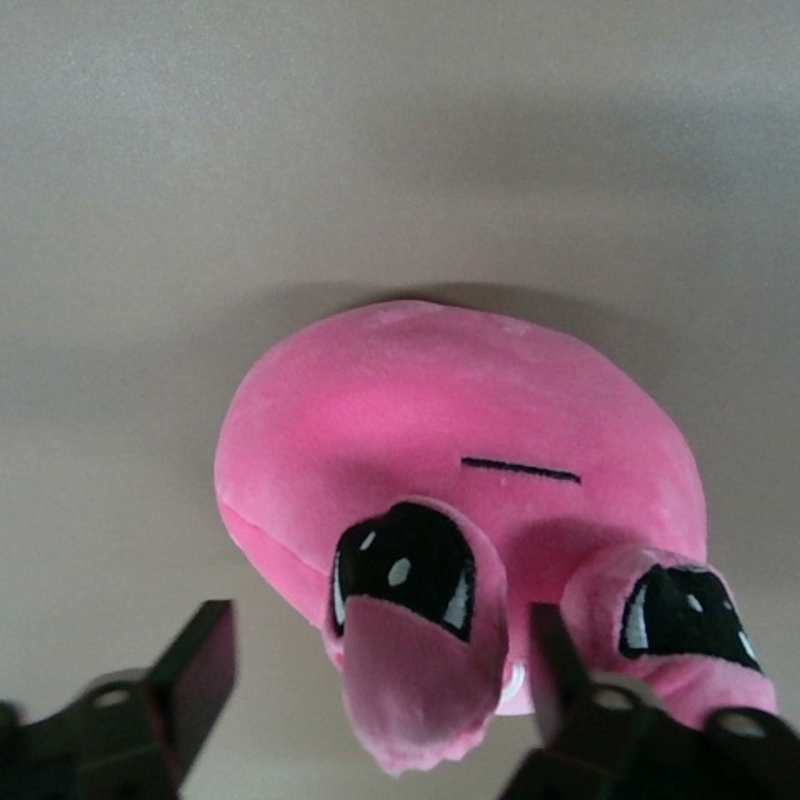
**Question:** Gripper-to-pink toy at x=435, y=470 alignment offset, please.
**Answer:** Right 1.5 cm and up 4.3 cm.

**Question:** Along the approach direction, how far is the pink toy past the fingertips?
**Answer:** 2.2 cm.

